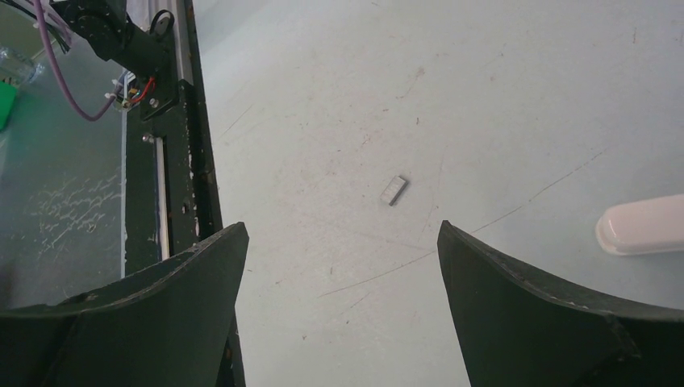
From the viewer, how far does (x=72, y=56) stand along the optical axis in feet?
2.361

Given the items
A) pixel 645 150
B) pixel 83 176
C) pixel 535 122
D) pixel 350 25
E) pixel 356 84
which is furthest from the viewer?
pixel 83 176

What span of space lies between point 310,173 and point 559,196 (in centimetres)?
22.7

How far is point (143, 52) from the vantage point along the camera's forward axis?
50.8cm

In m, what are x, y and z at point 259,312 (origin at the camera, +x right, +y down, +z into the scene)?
(-0.084, 0.117, 0.341)

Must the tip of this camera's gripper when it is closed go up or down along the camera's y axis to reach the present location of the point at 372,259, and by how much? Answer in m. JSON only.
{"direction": "down", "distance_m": 0.042}

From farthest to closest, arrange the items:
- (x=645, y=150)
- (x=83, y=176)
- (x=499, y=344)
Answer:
1. (x=83, y=176)
2. (x=645, y=150)
3. (x=499, y=344)

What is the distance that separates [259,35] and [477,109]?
1.072ft

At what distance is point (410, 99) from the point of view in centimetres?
34.7

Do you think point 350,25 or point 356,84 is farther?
point 350,25

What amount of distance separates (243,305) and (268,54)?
0.318 m

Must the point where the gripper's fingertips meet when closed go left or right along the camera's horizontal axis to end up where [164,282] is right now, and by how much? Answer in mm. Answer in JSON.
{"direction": "left", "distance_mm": 43}

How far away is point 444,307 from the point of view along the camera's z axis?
0.895ft

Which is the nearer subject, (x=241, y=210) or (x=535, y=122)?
(x=535, y=122)

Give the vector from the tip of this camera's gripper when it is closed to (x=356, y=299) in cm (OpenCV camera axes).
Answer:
(1.1, 7.6, 15.5)

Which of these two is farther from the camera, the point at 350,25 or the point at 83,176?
the point at 83,176

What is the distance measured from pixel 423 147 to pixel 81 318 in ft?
0.982

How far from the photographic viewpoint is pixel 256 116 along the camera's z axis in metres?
0.432

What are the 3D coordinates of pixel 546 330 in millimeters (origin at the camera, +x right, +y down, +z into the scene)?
(41, 28, 71)

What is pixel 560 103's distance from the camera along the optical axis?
11.29 inches

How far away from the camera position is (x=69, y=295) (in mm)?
463

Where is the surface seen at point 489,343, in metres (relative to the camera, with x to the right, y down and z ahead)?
(0.041, 0.043, 0.098)

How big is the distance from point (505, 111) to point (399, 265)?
0.536ft

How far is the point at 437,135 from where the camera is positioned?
323 mm

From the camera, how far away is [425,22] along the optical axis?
37.0cm

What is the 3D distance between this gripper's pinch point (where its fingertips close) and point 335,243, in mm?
183
